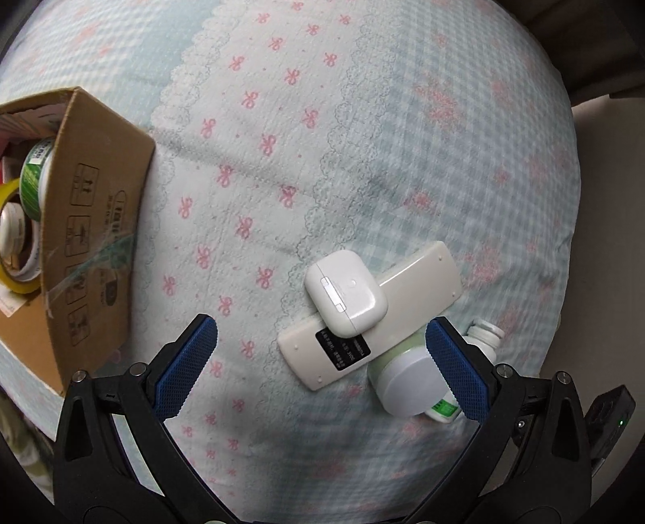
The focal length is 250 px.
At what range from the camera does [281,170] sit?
6.13 inches

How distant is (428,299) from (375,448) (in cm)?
16.5

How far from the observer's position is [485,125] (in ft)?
0.593

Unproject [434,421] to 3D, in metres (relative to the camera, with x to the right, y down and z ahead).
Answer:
(0.120, 0.184, 0.197)

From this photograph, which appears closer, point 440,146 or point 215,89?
point 215,89

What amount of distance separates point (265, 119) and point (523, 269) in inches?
10.96

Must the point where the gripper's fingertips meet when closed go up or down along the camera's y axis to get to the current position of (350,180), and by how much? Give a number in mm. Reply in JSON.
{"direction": "up", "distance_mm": 82}

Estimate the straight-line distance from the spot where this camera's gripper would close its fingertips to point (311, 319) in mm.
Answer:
38

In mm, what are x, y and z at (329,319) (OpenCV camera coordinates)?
(5, 45, 153)

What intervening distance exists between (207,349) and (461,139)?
23.7 centimetres

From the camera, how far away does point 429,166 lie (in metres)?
0.172

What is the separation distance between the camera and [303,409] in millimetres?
171

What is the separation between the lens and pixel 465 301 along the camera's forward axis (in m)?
0.186

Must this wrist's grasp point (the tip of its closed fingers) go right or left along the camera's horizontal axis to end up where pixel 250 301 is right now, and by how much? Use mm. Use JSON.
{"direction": "left", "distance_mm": 48}

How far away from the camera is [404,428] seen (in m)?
0.189

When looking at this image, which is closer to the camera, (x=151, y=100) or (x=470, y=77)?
(x=151, y=100)

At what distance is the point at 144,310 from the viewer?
0.480ft

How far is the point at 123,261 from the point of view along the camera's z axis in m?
0.130

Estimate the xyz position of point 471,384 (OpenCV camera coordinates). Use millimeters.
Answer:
(51, 46, 64)

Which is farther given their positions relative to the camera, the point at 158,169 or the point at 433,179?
the point at 433,179

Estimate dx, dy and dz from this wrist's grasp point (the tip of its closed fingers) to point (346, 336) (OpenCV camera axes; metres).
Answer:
(0.016, 0.022, 0.024)

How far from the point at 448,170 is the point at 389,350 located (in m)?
0.151

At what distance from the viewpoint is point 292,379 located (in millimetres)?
169

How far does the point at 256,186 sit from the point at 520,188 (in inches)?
9.96

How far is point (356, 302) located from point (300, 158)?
0.101 meters
